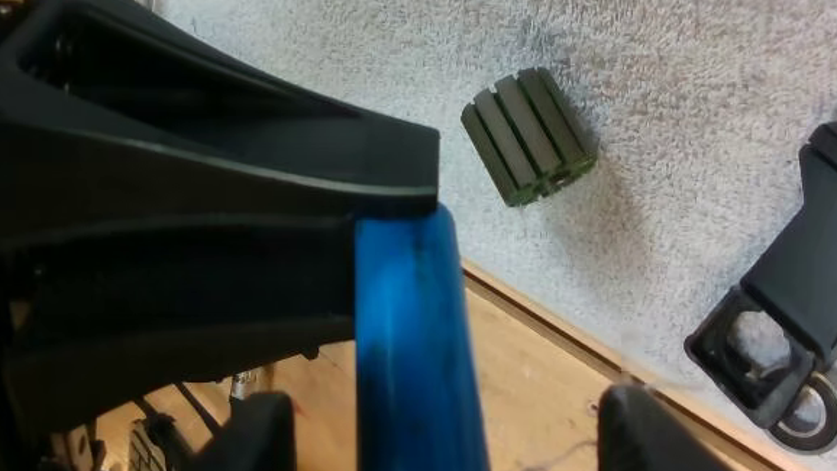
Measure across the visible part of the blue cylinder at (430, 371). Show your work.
True size ≈ 1.7 cm
Edges: (356, 373), (472, 370)
Apparent size = √((472 - 356)² + (373 - 370)²) = 116 px
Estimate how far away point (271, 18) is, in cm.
49.7
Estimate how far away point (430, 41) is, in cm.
40.6
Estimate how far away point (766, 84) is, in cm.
29.4
